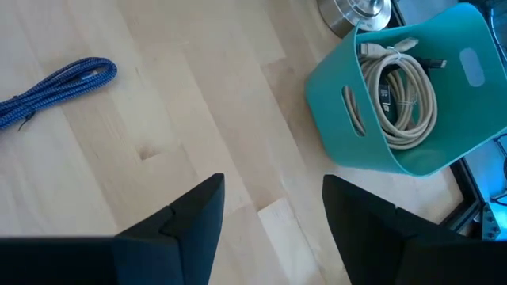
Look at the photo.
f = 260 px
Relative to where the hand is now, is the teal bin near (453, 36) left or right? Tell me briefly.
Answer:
To grasp the teal bin near (453, 36), the jaws have to slide right.
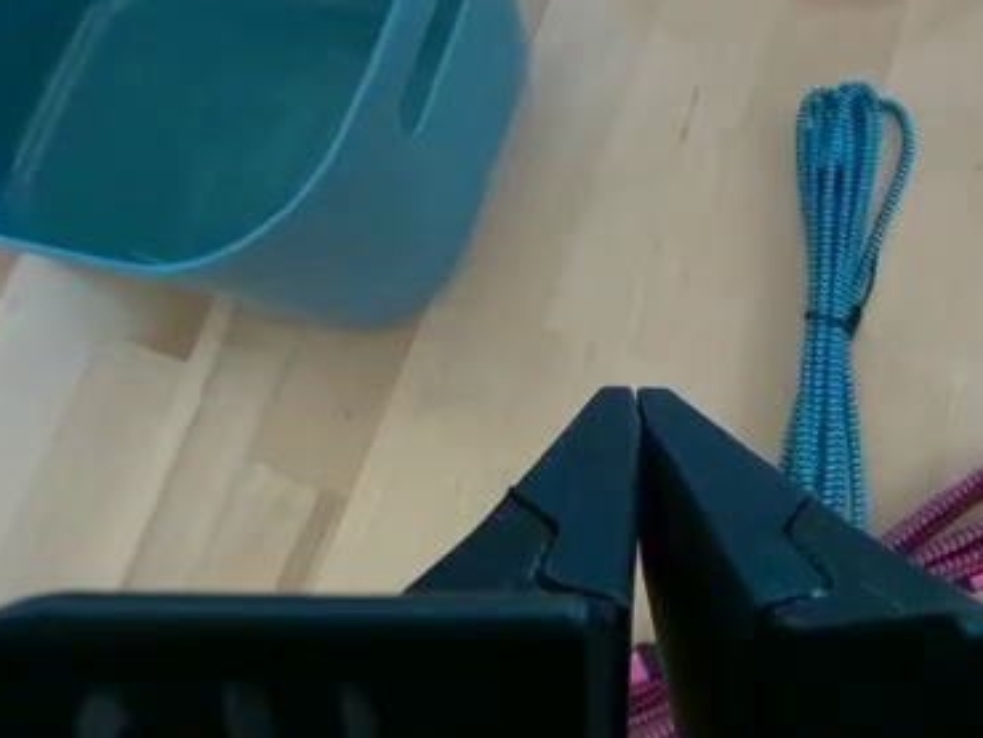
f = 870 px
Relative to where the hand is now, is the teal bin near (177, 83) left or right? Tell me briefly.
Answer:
To grasp the teal bin near (177, 83), the jaws have to slide left.
